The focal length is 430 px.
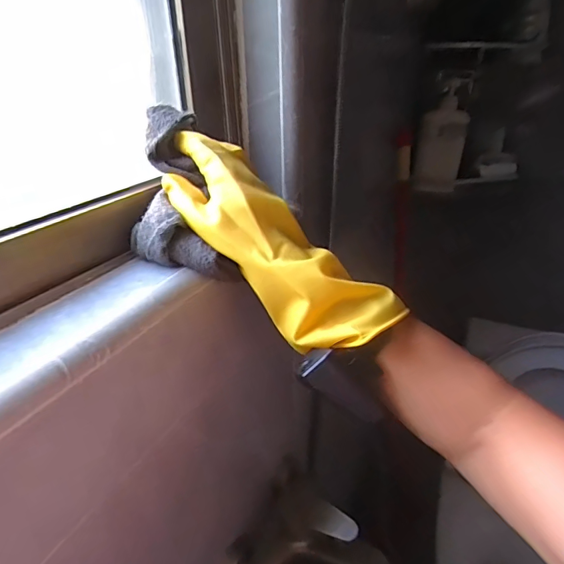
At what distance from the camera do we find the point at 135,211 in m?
0.37

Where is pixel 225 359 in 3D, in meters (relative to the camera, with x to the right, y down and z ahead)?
(-0.055, 0.075, 0.413)

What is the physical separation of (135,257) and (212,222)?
0.265ft

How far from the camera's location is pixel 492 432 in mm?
305

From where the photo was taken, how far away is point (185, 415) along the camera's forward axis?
0.39m

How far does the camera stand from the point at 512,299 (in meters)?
1.32

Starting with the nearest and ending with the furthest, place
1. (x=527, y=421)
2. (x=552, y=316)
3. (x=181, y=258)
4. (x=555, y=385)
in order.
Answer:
(x=527, y=421) → (x=181, y=258) → (x=555, y=385) → (x=552, y=316)

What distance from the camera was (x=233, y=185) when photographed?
34.5 centimetres

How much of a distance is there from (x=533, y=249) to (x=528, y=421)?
103.0 centimetres

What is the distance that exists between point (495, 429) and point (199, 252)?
260 mm

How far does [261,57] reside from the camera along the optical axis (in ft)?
1.49

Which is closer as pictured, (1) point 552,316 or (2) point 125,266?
(2) point 125,266

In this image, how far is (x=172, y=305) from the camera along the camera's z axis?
0.33 m

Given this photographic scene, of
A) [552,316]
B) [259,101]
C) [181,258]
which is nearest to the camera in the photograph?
[181,258]

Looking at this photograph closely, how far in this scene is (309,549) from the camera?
0.53 meters

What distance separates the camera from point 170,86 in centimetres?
41.6

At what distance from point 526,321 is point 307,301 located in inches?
50.72

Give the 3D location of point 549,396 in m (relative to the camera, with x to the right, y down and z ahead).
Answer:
(0.662, 0.284, 1.065)

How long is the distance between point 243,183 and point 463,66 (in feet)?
2.75

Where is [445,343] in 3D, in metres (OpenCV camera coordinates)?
(0.129, 0.049, 0.339)

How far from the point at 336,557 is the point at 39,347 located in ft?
1.45

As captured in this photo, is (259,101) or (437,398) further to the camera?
(259,101)

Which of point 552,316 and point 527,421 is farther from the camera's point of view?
point 552,316
